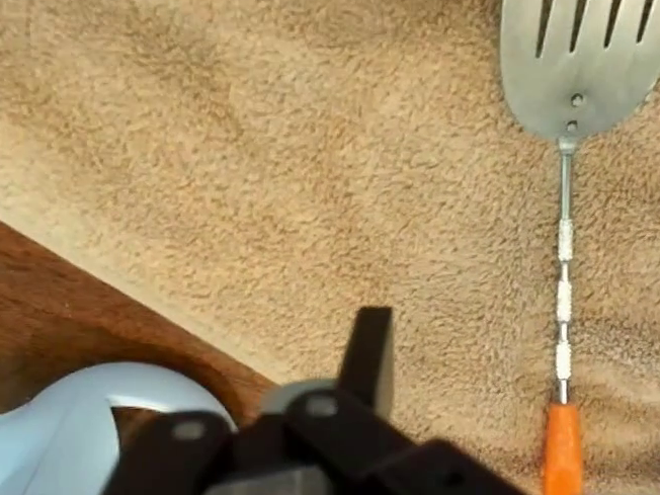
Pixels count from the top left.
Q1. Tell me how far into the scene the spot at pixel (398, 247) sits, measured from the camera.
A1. around 303 mm

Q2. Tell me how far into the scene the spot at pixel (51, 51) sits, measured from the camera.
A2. around 281 mm

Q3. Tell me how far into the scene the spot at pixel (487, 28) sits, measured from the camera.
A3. around 272 mm

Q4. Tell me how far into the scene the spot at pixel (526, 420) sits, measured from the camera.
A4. around 329 mm

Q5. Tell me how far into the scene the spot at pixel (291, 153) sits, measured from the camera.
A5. around 290 mm

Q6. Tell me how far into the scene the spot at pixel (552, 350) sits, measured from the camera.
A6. around 319 mm

